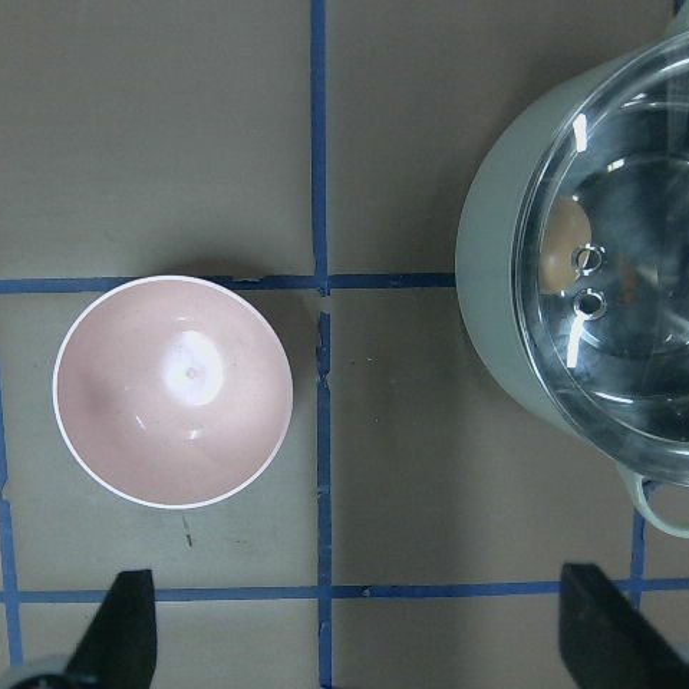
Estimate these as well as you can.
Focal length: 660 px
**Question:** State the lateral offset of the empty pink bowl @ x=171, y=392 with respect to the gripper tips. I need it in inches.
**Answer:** The lateral shift required before the jaws line up with the empty pink bowl @ x=171, y=392 is 4.1 inches left.

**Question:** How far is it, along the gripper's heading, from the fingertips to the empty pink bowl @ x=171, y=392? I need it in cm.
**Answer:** The remaining forward travel before the fingers are even with the empty pink bowl @ x=171, y=392 is 31.1 centimeters.

